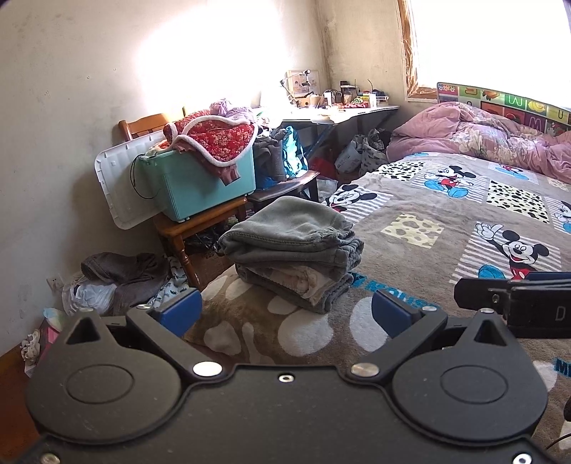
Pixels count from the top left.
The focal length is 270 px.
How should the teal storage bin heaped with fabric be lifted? With two hands, keeping it level
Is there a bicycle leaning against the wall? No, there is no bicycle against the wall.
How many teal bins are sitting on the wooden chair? One
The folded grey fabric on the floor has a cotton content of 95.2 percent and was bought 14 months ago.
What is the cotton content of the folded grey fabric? 95.2 percent
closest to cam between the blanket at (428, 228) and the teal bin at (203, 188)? the blanket
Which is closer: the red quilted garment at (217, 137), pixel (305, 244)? pixel (305, 244)
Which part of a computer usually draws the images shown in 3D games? The graphics card (GPU)
